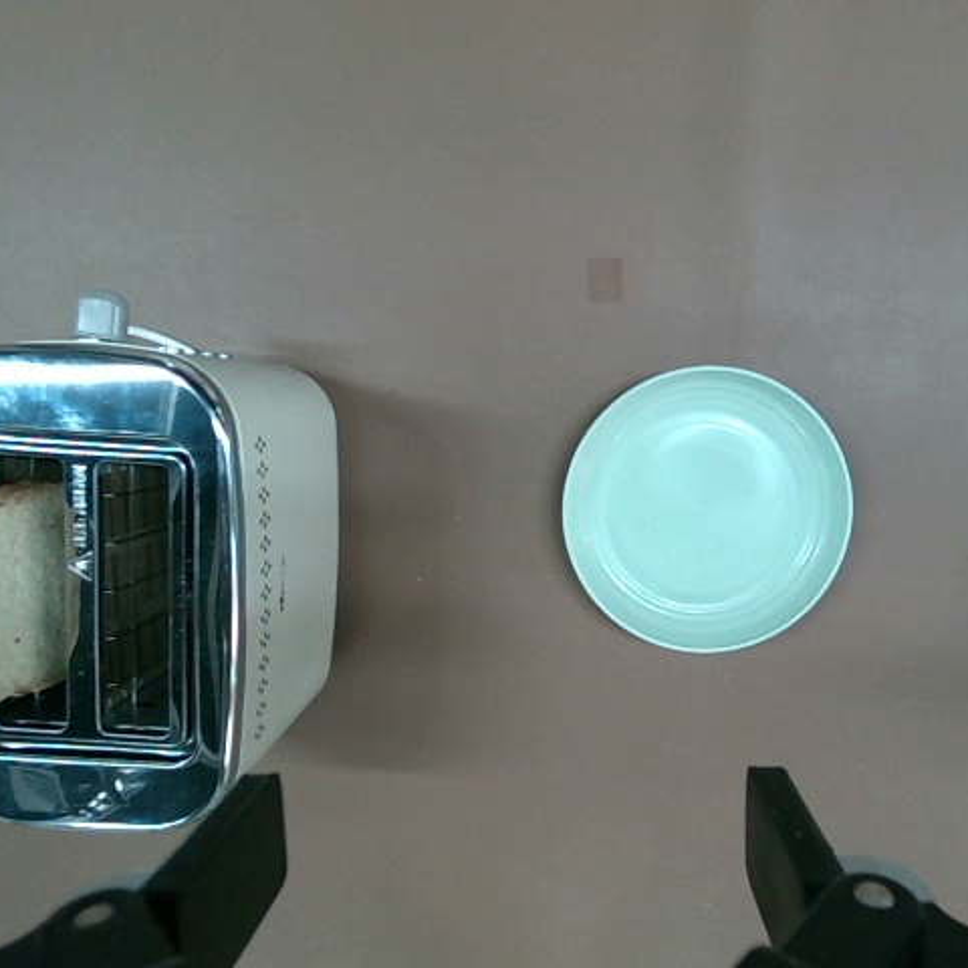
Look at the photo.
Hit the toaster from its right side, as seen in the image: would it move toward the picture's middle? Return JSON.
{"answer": "no"}
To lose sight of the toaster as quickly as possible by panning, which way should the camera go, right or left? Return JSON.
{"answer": "right"}
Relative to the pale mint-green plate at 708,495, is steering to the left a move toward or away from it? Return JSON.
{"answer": "away from"}
